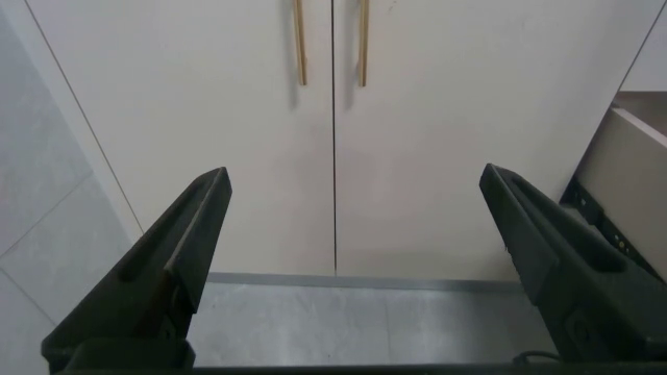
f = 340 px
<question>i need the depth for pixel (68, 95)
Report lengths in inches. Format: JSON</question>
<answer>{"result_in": 20.2}</answer>
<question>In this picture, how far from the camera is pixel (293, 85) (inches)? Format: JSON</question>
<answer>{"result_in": 19.2}</answer>
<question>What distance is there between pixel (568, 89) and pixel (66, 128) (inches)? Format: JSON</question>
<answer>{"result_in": 30.2}</answer>
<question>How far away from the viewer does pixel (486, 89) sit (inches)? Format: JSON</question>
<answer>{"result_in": 18.8}</answer>
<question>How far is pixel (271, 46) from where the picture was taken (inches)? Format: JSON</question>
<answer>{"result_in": 17.9}</answer>
